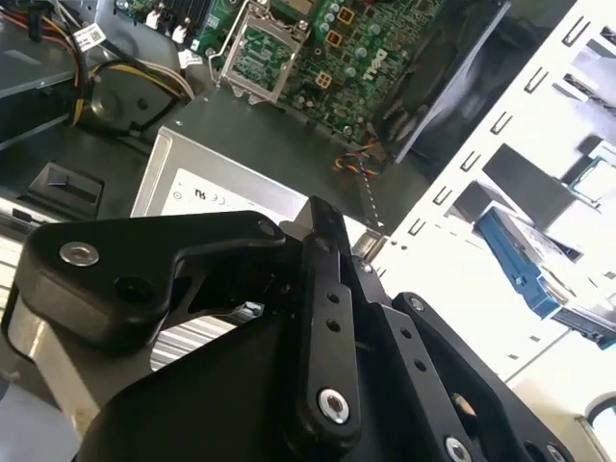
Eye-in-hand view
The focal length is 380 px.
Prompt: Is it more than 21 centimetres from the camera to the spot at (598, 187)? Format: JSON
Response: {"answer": true}

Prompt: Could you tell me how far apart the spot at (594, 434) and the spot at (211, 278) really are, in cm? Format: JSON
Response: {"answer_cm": 267.4}

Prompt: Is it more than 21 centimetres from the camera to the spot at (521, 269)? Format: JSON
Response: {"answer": true}

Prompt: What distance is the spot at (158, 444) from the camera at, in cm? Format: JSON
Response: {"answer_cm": 5.2}

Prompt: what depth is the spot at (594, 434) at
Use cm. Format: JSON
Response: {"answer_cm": 200.0}

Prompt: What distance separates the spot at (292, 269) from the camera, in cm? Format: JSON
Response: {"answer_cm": 11.0}

